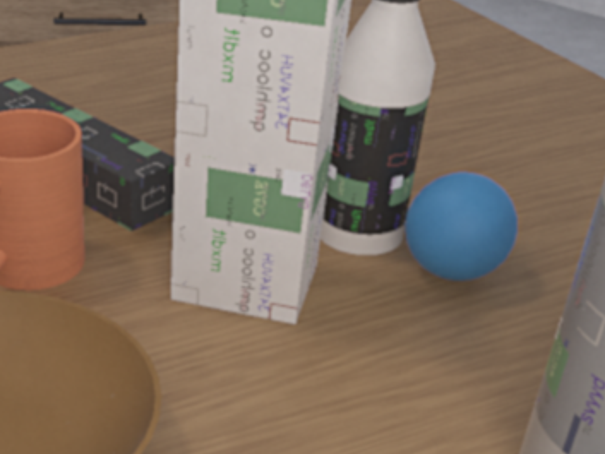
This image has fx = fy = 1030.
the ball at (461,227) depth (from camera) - 630 millimeters
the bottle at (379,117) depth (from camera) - 638 millimeters
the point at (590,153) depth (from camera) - 845 millimeters
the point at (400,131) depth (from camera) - 646 millimeters
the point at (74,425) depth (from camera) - 512 millimeters
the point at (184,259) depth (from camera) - 606 millimeters
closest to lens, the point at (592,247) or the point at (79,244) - the point at (592,247)
